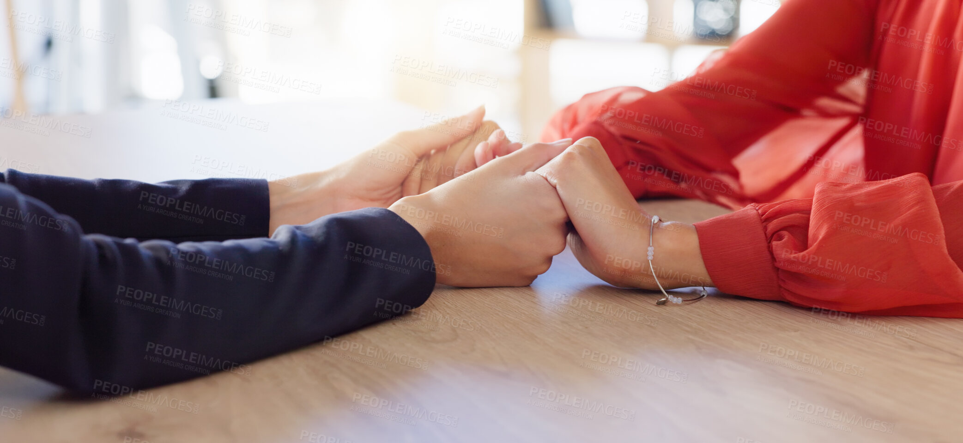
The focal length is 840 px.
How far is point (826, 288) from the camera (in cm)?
63.0
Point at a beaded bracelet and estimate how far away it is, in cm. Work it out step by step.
Pixel: (657, 278)
Endpoints: (649, 224), (681, 303)
Apparent size = √((681 − 649)² + (303 − 224)²) = 85 px
Real size ≈ 6.8 cm
Distance from the camera = focal length × real size ÷ apparent size = 840 × 6.8 ÷ 85 = 67.2 cm
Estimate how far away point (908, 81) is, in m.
0.829
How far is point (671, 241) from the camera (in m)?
0.677
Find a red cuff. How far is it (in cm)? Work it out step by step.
Pixel: (739, 254)
Endpoints: (717, 217), (765, 299)
Apparent size = √((765 − 717)² + (299 − 217)²) = 95 px
Real size ≈ 7.5 cm
Distance from the camera = focal length × real size ÷ apparent size = 840 × 7.5 ÷ 95 = 66.3 cm
